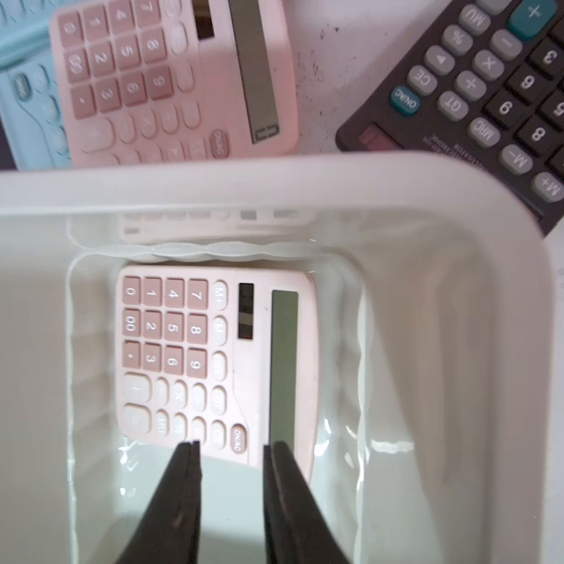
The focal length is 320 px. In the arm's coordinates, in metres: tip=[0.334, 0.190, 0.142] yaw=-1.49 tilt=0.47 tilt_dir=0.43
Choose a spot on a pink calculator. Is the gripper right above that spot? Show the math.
Pink calculator: pixel (192, 361)
Where the gripper would land: (267, 367)
Error right in the picture: about -0.048 m
Error up in the picture: about 0.000 m
Picture right, in the arm's axes = (cos(yaw), sin(yaw)) = (cos(-1.49), sin(-1.49)) = (0.081, -0.997)
Picture up, in the arm's axes = (-sin(yaw), cos(yaw)) = (0.997, 0.081)
Move = error right * picture right + error up * picture up = -0.048 * (0.081, -0.997) + 0.000 * (0.997, 0.081) = (-0.004, 0.048) m
New position = tip + move = (0.334, 0.190) + (-0.004, 0.048) = (0.330, 0.238) m
Distance to move = sqrt((-0.004)^2 + 0.048^2) = 0.048 m
Lined up (within 0.02 m)? 0.048 >= 0.02, so no
